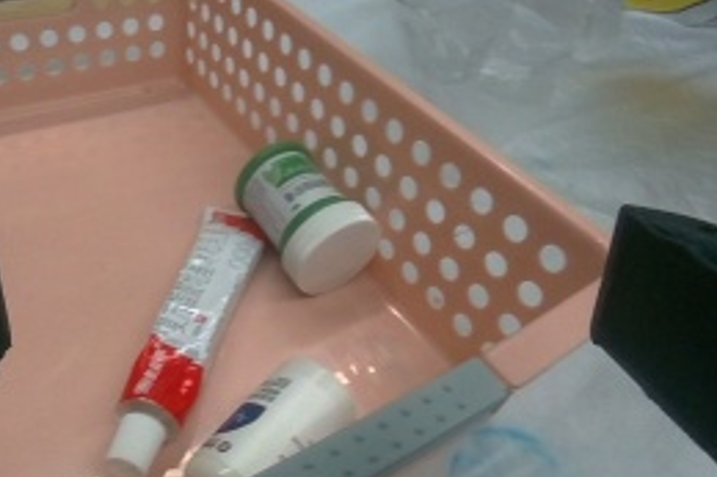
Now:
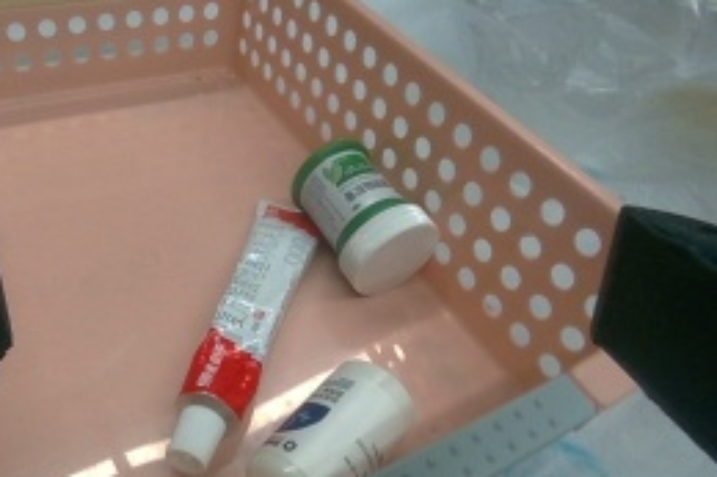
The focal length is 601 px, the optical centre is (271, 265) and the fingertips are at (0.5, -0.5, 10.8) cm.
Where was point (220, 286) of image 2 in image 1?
[163, 294]
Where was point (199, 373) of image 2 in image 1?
[138, 380]
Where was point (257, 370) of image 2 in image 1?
[198, 374]
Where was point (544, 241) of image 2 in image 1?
[476, 230]
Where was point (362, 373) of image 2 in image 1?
[299, 371]
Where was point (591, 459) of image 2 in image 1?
[539, 445]
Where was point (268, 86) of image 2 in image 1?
[216, 94]
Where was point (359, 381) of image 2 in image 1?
[296, 380]
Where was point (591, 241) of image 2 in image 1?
[518, 227]
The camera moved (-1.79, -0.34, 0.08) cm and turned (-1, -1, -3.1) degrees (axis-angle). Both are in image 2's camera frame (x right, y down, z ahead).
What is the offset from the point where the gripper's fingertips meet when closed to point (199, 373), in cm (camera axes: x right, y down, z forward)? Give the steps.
In image 1: (138, 380)
Lens distortion: small
Without the rotation = (138, 380) rotated by (1, 1, 3.1) degrees = (144, 362)
Parallax in x = 144 - 199 = -55 px
Pixels from centre = 144 - 271 = -127 px
Depth = (focal length * move right - pixels from centre * move ahead) / parallax = (601 * (-1.79) - (-127) * 0.08) / (-55) = (-1075.79 - (-10.16)) / (-55) = -1065.63 / (-55) = 19.4 cm
Right of the camera = (x - centre x) * depth / focal length = (199 - 271) * 19.4 / 601 = -2.3 cm
Down from the camera = (y - centre y) * depth / focal length = (373 - 265) * 19.4 / 601 = 3.5 cm
From the fingertips = (right, down, depth) - fingertips = (-2.3, 3.5, 19.4) - (0.5, -0.5, 10.8) = (-2.8, 4.0, 8.6) cm
If I closed now, would that point be between the fingertips? no
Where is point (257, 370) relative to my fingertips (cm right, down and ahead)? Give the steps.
In image 1: (198, 374)
Lens distortion: small
Without the rotation = (198, 374) rotated by (1, 1, 3.1) degrees = (203, 359)
Parallax in x = 203 - 257 = -54 px
Pixels from centre = 203 - 271 = -68 px
Depth = (focal length * move right - pixels from centre * move ahead) / parallax = (601 * (-1.79) - (-68) * 0.08) / (-54) = (-1075.79 - (-5.44)) / (-54) = -1070.35 / (-54) = 19.8 cm
Right of the camera = (x - centre x) * depth / focal length = (257 - 271) * 19.8 / 601 = -0.5 cm
Down from the camera = (y - centre y) * depth / focal length = (370 - 265) * 19.8 / 601 = 3.5 cm
From the fingertips = (right, down, depth) - fingertips = (-0.5, 3.5, 19.8) - (0.5, -0.5, 10.8) = (-1.0, 4.0, 9.0) cm
If I closed now, would that point be between the fingertips? no
